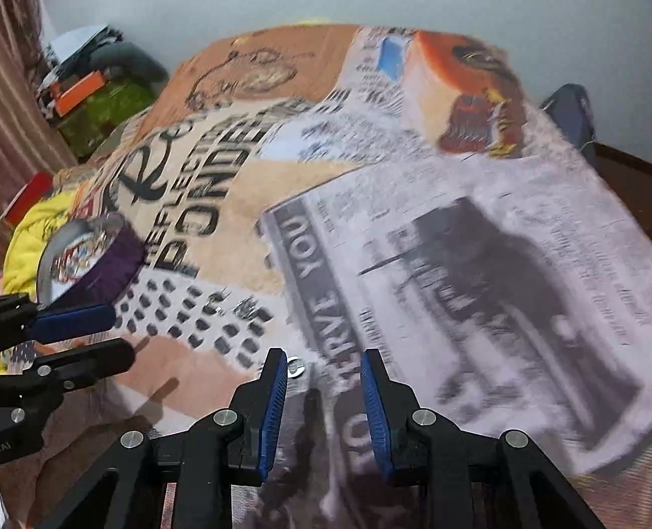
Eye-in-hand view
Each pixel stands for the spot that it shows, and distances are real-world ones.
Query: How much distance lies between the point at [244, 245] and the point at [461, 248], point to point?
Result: ~141 mm.
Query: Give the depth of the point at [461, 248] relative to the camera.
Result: ~177 mm.
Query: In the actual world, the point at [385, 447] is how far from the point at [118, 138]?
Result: ~1304 mm.
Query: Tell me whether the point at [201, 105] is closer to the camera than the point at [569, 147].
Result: No.
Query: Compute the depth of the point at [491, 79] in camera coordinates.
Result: ~424 mm.
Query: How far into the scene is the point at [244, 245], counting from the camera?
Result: ~207 mm.
